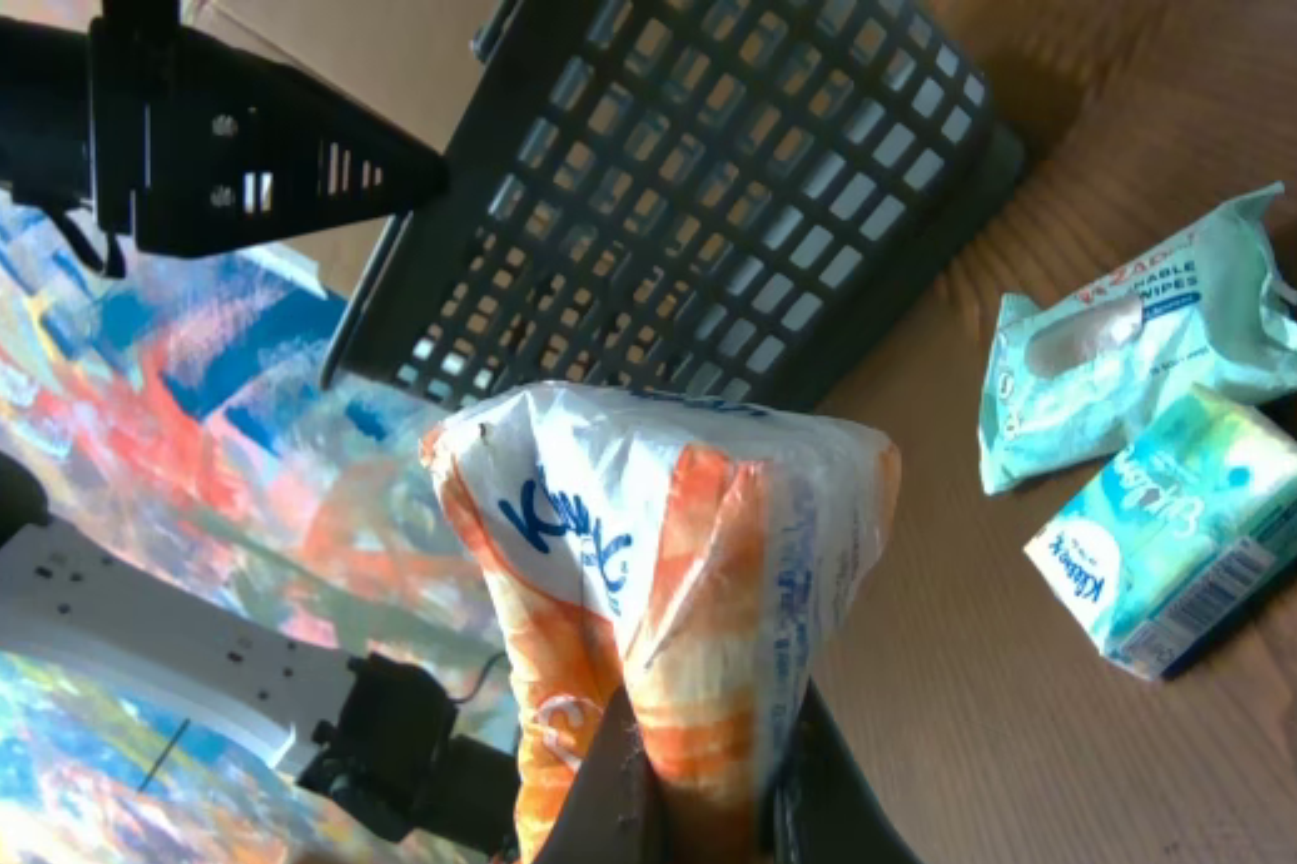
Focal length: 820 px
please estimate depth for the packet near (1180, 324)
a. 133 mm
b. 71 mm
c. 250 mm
c
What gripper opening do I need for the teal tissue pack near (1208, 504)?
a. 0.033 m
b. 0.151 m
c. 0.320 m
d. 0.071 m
d
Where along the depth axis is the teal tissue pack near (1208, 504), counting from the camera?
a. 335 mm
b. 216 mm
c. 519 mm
b
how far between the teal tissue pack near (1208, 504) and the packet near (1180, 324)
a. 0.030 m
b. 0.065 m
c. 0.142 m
b
